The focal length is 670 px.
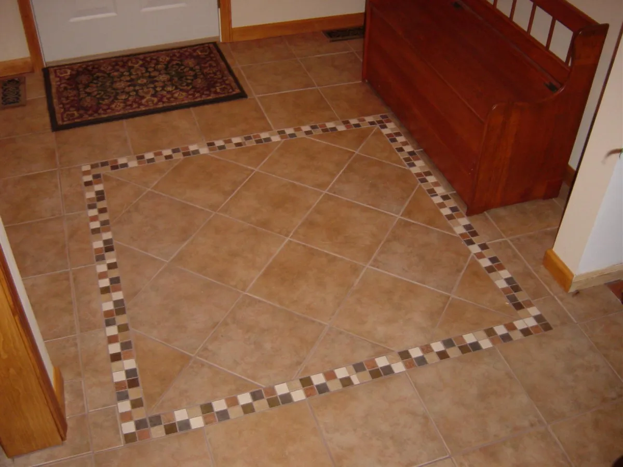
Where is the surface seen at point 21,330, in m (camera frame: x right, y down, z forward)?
(-0.77, 0.26, 1.77)

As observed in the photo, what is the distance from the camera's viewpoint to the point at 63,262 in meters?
2.70

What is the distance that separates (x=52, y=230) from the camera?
2.84m

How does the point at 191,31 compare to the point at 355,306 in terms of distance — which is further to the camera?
the point at 191,31

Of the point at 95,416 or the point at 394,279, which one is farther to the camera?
the point at 394,279

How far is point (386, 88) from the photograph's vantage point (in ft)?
11.6

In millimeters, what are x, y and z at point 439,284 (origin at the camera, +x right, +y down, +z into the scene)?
(507, 200, 2646)

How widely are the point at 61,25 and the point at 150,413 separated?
2.50 metres

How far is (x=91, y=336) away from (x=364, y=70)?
7.02 ft

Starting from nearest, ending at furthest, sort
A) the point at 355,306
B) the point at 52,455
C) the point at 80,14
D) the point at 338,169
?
the point at 52,455 → the point at 355,306 → the point at 338,169 → the point at 80,14

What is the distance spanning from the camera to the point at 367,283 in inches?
104

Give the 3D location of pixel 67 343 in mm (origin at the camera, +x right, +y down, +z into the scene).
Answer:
(-873, 392, 2398)

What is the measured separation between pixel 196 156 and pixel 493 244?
4.74ft

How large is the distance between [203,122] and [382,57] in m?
0.99

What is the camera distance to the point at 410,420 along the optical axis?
219 cm

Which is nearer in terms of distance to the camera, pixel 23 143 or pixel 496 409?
pixel 496 409

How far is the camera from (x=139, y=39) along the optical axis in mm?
3988

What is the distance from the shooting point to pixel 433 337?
2447mm

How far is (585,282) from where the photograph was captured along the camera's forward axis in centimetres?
261

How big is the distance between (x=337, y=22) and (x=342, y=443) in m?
2.97

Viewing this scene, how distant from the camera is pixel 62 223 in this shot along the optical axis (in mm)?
2873

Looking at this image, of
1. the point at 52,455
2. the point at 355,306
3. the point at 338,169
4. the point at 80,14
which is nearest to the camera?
the point at 52,455

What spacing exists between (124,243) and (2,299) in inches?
43.3
